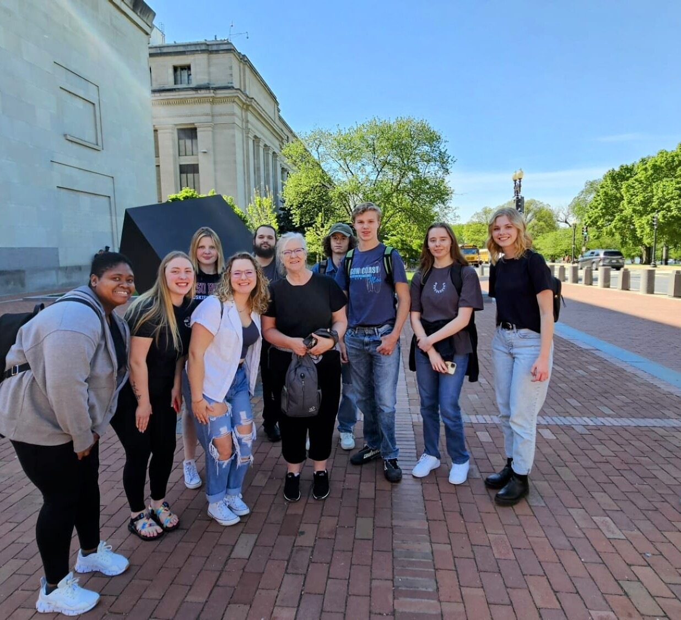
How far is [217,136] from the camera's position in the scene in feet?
146

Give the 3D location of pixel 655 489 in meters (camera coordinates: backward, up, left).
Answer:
(-3.42, -1.38, -2.42)

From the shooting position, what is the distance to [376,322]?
3488mm

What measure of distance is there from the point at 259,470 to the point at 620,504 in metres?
2.79

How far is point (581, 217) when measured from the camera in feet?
238

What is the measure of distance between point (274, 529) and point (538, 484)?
2.09 meters

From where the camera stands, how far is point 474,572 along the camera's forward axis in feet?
8.32

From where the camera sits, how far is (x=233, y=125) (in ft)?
146

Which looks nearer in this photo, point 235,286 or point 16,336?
point 16,336

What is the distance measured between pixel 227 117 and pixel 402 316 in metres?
46.7

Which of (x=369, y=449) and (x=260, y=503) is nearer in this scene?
(x=260, y=503)

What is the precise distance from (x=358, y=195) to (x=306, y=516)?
29512mm

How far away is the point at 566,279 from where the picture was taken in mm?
29516

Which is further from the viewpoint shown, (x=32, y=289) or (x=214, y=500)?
(x=32, y=289)

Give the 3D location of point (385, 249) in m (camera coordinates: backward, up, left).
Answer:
(-3.53, 0.48, -0.36)

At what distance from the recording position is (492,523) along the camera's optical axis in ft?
9.89

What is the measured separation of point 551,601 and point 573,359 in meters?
6.29

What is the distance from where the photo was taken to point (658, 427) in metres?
4.67

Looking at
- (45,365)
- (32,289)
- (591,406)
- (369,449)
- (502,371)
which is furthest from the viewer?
(32,289)

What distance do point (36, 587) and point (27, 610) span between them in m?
0.19

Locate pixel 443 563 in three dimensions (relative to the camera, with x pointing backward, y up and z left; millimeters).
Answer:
(-2629, -1497, -611)

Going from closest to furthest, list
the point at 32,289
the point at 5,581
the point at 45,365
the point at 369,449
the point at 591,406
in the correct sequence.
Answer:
the point at 45,365
the point at 5,581
the point at 369,449
the point at 591,406
the point at 32,289

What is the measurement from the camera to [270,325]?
3.20 meters
